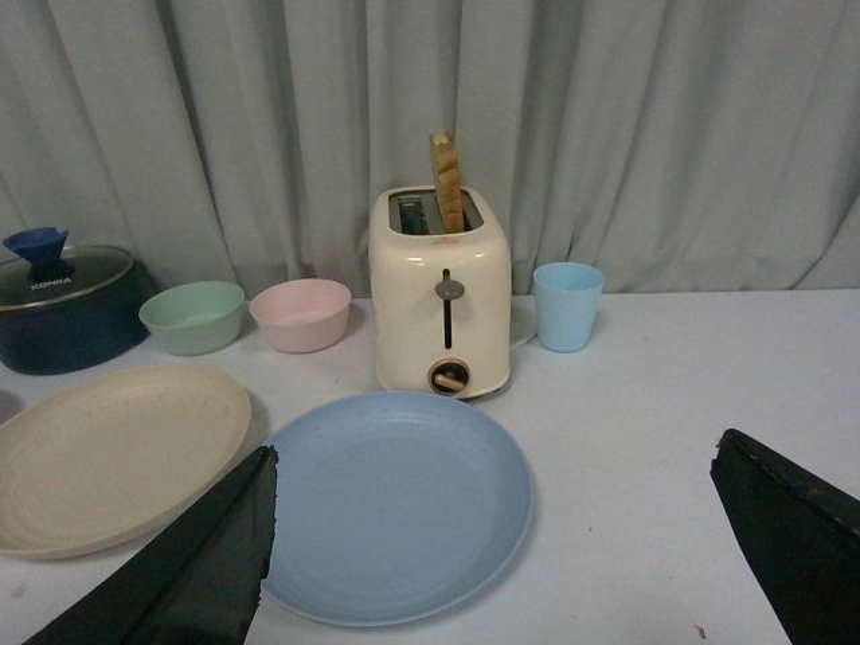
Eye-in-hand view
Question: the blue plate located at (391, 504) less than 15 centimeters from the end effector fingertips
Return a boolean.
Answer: false

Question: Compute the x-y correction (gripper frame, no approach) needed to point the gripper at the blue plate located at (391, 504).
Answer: left 3.9 centimeters / down 25.7 centimeters

